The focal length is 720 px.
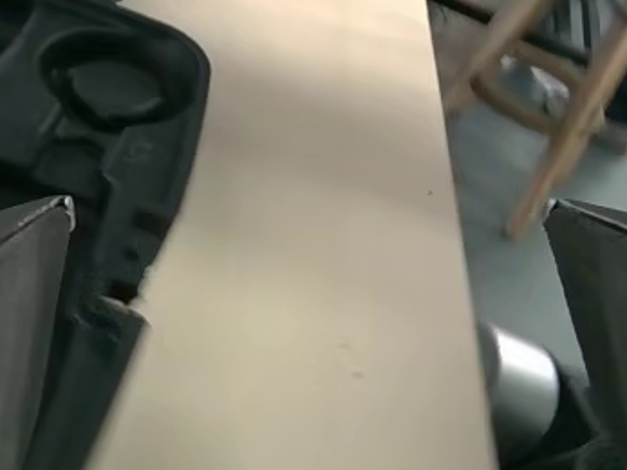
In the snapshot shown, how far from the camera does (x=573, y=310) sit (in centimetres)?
10.0

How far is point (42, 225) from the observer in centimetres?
8.9

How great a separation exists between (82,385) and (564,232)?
0.113 m

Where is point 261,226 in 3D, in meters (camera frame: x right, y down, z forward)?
(-0.019, -0.003, 0.249)

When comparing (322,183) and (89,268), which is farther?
(322,183)

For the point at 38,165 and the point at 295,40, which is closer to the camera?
the point at 38,165

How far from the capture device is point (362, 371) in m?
0.224

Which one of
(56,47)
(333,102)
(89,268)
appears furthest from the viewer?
(333,102)

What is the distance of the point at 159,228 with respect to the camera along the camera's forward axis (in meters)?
0.204

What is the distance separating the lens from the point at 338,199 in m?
0.274

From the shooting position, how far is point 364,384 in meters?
0.221

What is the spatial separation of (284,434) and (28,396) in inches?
4.89

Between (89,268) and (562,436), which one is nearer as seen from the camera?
(89,268)

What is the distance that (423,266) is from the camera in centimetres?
26.6

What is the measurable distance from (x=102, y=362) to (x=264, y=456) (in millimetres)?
53

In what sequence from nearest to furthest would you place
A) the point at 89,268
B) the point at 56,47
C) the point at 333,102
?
the point at 89,268 → the point at 56,47 → the point at 333,102

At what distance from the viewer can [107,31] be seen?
26.8 centimetres

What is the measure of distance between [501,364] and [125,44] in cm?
25.0

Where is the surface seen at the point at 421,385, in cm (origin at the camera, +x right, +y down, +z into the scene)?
(3.3, 4.7, 23.0)

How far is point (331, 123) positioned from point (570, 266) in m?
0.211

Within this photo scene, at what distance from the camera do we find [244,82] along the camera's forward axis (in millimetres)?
301

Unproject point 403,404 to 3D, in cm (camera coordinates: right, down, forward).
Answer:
(2.7, 5.1, 22.2)
